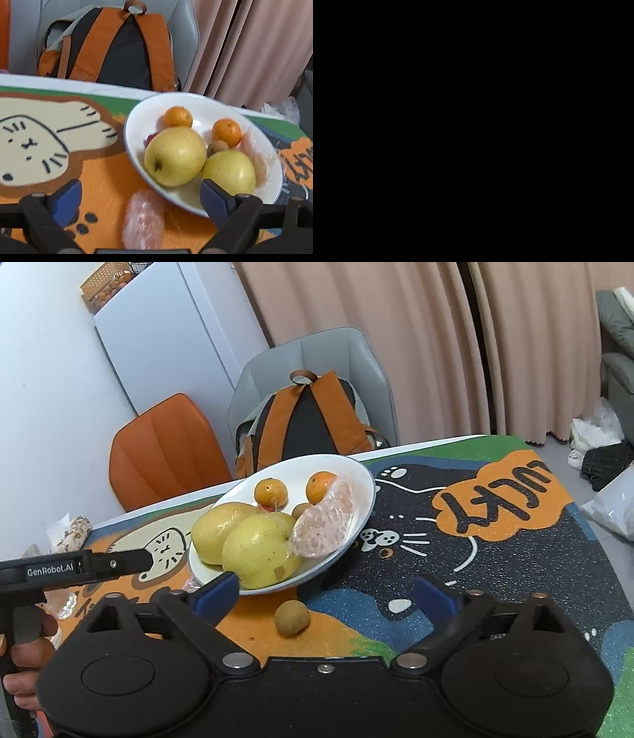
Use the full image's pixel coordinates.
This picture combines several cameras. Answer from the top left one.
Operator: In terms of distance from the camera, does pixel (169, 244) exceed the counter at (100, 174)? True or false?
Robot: False.
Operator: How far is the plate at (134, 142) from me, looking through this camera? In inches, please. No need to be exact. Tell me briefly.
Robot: Relative to the camera, the plate at (134, 142) sits at a depth of 11 in.
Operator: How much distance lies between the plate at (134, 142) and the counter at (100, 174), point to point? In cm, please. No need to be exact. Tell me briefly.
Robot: From the plate at (134, 142) to the counter at (100, 174) it is 5 cm.
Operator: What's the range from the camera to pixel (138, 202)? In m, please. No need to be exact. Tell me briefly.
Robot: Pixel (138, 202) lies at roughly 0.22 m from the camera.
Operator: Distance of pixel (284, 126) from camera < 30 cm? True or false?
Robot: False.
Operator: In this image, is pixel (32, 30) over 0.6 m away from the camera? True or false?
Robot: True.
